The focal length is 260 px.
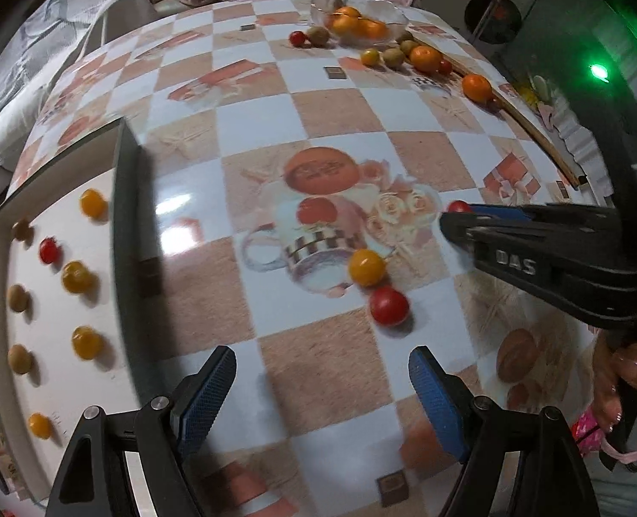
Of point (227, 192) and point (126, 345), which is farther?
point (227, 192)

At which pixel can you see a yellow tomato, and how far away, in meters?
(367, 267), 0.143 meters

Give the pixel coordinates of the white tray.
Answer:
(59, 383)

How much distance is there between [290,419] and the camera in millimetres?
128

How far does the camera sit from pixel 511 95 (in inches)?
10.61

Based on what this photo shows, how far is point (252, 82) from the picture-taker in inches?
8.02

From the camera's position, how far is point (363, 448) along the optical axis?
0.409 feet

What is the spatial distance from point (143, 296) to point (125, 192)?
0.236 ft

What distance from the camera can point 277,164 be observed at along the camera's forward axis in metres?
0.176

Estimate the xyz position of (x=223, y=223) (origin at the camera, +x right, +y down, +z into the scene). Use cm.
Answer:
(-6.0, -2.3, 15.9)

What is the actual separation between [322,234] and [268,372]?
0.088 metres

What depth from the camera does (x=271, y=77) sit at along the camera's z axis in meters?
0.208

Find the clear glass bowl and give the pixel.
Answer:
(394, 24)

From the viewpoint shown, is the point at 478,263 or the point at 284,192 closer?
the point at 478,263

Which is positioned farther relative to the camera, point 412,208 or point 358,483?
point 412,208

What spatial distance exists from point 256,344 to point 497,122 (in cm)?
34.6

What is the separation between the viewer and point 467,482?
3.7 centimetres

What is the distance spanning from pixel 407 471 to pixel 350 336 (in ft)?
0.329

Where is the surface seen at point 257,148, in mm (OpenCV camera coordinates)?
(-45, -82, 179)

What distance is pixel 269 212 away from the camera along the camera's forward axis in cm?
16.4
